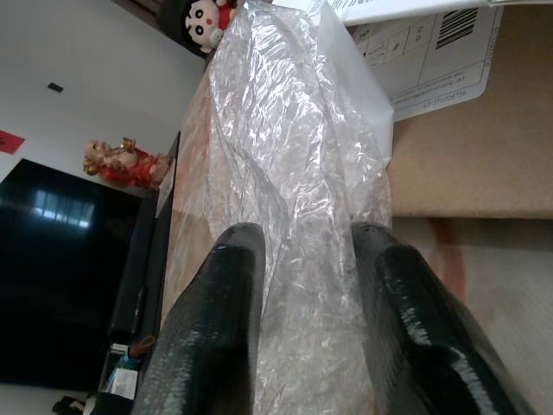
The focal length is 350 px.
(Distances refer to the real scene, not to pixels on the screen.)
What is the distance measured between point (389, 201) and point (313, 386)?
6.2 centimetres

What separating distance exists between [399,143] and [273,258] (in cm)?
7.0

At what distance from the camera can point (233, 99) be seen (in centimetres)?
13.8

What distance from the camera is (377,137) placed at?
12.7 centimetres

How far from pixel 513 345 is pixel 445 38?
107 millimetres

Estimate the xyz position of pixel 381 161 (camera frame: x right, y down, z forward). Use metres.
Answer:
(0.035, -0.015, 0.120)

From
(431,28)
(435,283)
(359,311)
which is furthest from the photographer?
(431,28)

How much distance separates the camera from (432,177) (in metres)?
0.113

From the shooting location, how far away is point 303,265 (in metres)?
0.095

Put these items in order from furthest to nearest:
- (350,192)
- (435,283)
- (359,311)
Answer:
(350,192)
(359,311)
(435,283)

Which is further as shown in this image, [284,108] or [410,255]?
[284,108]

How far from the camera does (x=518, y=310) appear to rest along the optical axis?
0.098m

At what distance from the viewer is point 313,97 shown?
0.115 m

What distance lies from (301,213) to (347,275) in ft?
0.069

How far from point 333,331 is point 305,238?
1.00 inches

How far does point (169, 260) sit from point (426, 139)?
1.501 feet

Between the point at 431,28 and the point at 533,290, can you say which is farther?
the point at 431,28

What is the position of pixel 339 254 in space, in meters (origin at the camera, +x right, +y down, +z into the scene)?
(0.016, 0.012, 0.091)

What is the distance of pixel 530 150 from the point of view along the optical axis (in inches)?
3.65

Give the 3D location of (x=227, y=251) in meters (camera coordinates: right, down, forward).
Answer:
(-0.010, 0.009, 0.073)

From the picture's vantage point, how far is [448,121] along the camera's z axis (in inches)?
4.63

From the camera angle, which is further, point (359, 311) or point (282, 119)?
point (282, 119)

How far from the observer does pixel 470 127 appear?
0.111 meters
